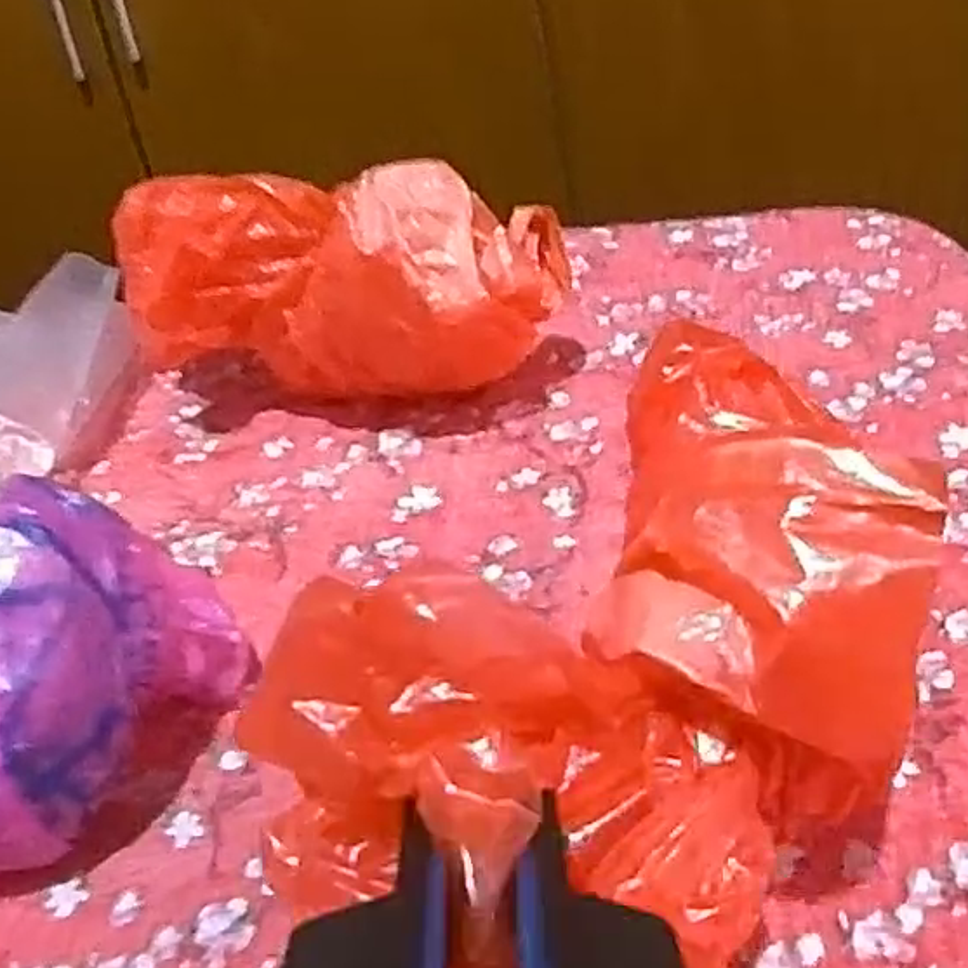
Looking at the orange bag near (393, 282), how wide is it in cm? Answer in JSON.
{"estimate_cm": 5}
